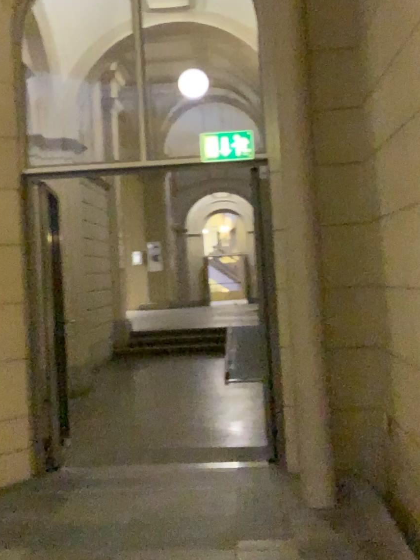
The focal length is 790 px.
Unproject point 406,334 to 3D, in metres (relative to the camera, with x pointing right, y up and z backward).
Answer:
(0.95, -0.26, -3.87)

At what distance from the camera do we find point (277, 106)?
459 cm

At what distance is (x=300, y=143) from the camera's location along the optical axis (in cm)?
462

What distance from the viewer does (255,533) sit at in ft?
13.8

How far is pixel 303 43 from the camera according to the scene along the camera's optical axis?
15.4ft

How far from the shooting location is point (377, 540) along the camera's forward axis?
4001mm

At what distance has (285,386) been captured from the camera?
4683 millimetres

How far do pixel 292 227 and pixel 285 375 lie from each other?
2.83 ft

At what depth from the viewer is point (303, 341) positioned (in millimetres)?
4612

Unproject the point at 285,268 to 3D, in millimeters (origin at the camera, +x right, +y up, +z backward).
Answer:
(438, 71, -4599)

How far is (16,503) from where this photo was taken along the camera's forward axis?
492 centimetres

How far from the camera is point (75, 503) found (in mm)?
4842

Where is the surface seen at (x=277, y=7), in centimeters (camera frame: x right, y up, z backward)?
(41, 162, -460)
